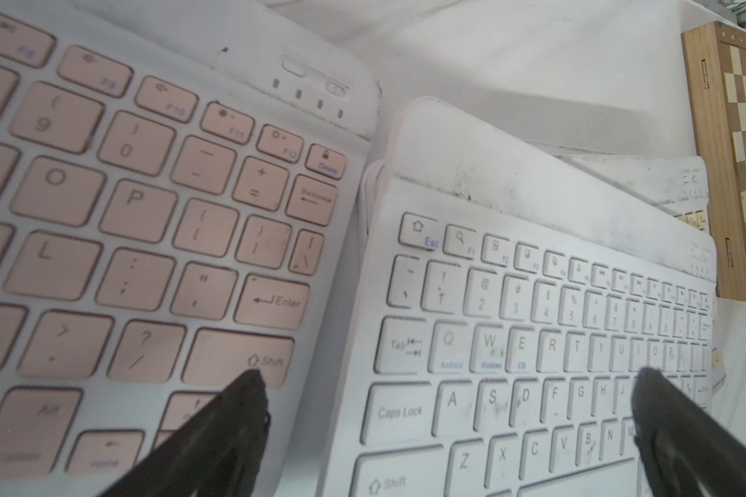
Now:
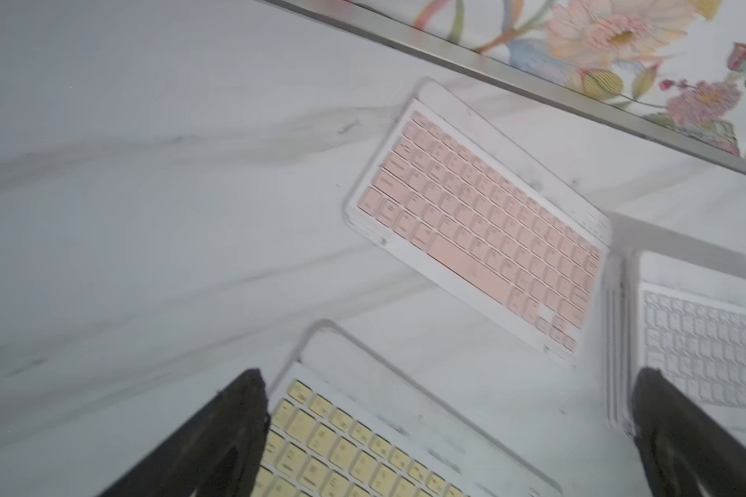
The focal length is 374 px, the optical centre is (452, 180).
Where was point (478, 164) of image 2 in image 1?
out of view
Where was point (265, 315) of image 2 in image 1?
out of view
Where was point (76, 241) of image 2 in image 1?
out of view
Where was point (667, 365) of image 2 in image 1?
[509, 420]
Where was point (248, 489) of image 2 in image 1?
on the gripper
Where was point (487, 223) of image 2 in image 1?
out of view
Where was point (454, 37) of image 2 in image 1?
out of view
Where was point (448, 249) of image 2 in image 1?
out of view
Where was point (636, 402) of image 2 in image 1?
on the gripper
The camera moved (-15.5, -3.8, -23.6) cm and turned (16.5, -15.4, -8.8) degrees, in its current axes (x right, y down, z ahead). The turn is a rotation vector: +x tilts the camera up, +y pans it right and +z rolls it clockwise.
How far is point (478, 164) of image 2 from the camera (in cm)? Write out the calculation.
Match in image 1: out of view, so can't triangulate
Depth ≈ 34.6 cm
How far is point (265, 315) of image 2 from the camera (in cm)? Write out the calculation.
Match in image 1: out of view, so can't triangulate
Depth ≈ 25.3 cm
